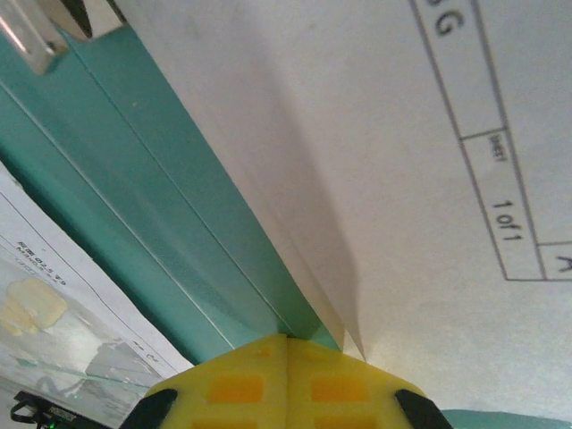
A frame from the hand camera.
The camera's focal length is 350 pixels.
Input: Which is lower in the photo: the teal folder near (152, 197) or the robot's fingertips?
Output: The robot's fingertips are lower in the photo.
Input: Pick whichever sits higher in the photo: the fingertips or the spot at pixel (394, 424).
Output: In the photo, the fingertips appear higher than the spot at pixel (394, 424).
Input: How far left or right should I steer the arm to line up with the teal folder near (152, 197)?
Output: About 2.9 cm left.
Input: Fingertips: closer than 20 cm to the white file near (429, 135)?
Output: yes
